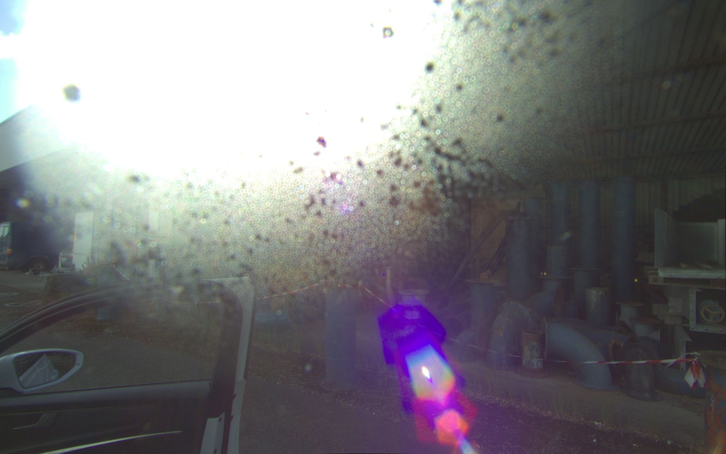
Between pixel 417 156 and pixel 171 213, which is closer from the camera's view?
pixel 171 213

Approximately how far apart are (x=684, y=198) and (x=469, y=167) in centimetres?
793

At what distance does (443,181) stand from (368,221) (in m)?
5.84

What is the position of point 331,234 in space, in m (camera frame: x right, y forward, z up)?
(-1.41, 16.57, -0.01)

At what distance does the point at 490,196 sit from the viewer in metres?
17.9

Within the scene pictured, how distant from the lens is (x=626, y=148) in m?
12.0

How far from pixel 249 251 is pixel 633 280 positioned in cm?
640

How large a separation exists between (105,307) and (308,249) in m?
5.95

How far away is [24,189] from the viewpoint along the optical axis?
27.9m

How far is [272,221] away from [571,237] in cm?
539

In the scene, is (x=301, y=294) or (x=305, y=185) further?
(x=305, y=185)

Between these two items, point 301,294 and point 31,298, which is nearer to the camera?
point 301,294

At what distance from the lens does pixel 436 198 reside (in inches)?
764

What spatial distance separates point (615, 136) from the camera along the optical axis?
11156mm

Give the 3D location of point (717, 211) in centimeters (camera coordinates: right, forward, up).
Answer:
(815, 853, 50)

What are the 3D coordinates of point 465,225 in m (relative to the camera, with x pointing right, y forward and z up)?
(5.09, 18.49, 0.42)

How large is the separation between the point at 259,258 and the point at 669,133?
38.5 ft

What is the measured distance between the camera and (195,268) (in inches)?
322

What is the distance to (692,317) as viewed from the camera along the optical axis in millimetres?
4049

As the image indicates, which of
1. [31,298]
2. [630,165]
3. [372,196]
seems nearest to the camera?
[31,298]

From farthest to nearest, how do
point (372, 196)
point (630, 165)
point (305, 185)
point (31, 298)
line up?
point (372, 196) → point (305, 185) → point (630, 165) → point (31, 298)

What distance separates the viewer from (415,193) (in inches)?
788

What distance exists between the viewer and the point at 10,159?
13122mm
